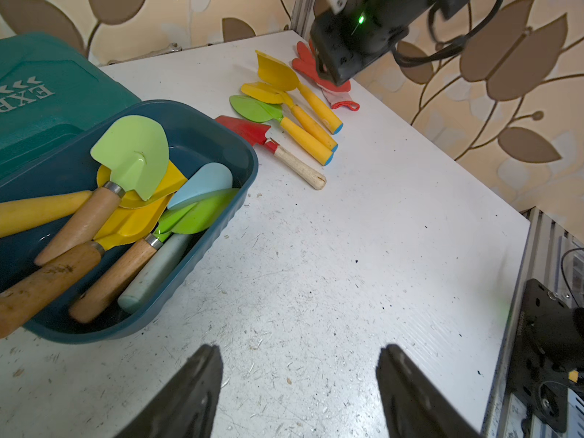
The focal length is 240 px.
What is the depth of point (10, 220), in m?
0.188
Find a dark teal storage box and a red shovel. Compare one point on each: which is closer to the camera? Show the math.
Dark teal storage box: at (219, 146), depth ≈ 32.5 cm
Red shovel: at (254, 131), depth ≈ 38.2 cm
Depths: 32.5 < 38.2
Closer to the camera: dark teal storage box
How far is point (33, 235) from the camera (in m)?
0.230
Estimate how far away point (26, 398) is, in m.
0.192
